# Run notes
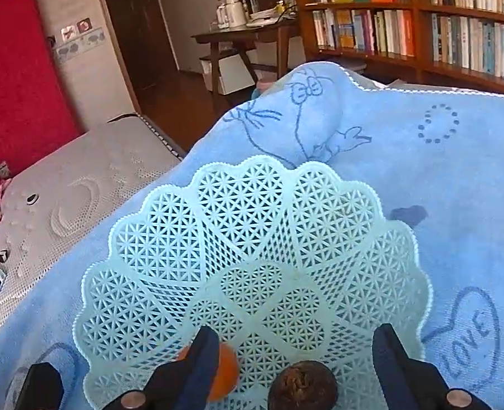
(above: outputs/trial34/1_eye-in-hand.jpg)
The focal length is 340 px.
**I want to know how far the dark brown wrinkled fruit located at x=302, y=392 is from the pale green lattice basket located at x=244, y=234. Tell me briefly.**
I get 139 millimeters.

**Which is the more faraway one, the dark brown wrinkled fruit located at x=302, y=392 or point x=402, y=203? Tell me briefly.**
That would be point x=402, y=203.

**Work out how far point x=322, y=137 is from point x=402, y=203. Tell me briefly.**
Looks like 111 millimeters.

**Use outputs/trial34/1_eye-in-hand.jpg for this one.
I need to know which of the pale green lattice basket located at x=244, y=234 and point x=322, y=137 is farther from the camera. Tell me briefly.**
Point x=322, y=137 lies farther out.

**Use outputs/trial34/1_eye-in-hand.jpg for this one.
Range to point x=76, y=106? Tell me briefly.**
3059 millimeters, roughly.

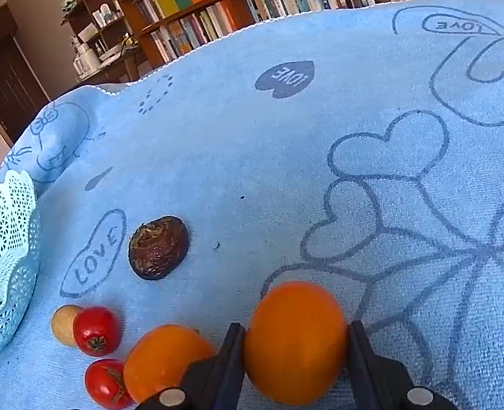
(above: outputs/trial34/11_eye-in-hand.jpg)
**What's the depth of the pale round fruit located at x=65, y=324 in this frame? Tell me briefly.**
176 millimeters or so.

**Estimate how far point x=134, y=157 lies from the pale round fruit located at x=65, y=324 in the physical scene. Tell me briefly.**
roughly 197 millimeters

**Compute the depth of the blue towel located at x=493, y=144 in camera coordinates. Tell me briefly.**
About 159 millimeters.

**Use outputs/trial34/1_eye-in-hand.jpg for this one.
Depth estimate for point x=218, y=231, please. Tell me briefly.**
Roughly 271 millimeters.

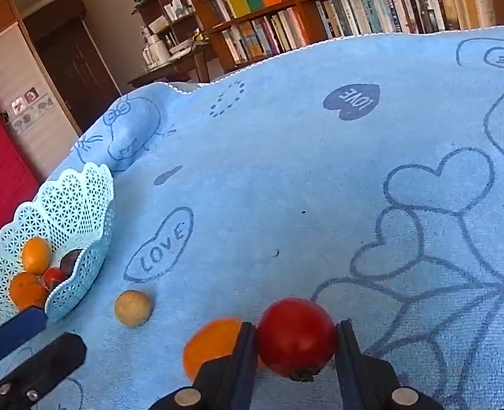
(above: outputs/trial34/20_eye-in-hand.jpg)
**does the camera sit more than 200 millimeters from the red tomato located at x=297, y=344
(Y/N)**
N.

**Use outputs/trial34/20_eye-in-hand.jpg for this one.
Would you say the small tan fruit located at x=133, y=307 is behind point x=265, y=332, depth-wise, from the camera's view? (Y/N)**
Y.

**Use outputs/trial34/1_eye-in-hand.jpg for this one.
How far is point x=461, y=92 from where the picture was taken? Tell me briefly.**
About 383 millimeters.

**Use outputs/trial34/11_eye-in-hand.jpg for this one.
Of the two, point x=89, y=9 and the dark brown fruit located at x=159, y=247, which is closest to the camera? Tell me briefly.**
Pretty sure it's the dark brown fruit located at x=159, y=247.

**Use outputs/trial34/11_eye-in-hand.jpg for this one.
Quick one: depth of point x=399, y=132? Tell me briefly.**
Roughly 195 millimeters.

